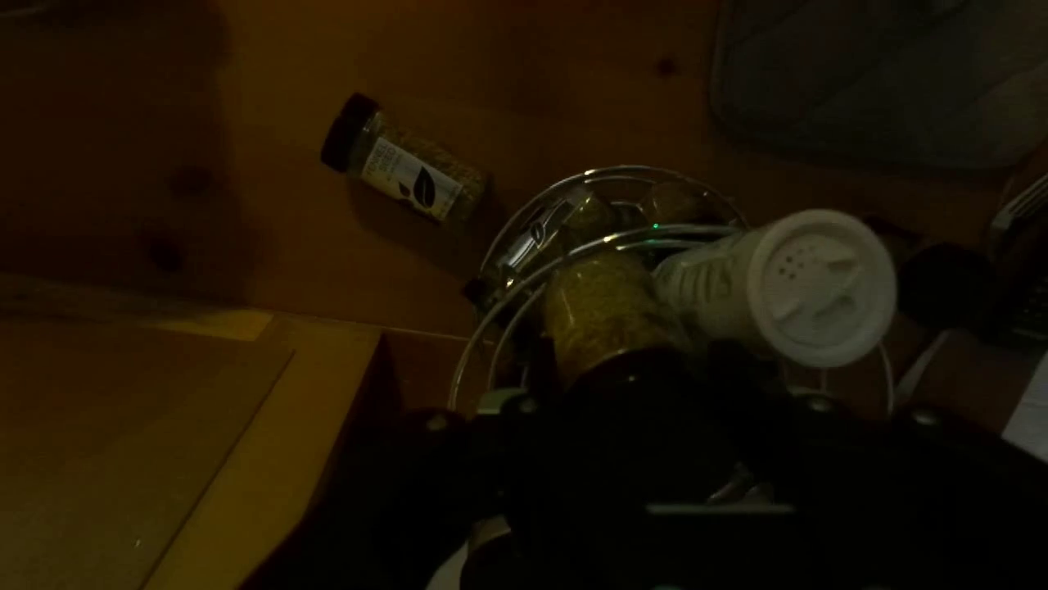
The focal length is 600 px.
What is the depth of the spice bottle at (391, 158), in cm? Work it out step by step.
Physical span: about 8.8 cm
Edge pixels: (334, 123), (473, 209)
Span in pixels = sqrt((473 - 334)^2 + (209 - 123)^2) = 163 px
Distance = focal length * physical span / span in pixels = 600 * 8.8 / 163 = 32.4 cm
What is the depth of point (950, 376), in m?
0.437
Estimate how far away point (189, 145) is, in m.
0.368
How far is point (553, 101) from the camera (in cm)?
35.9
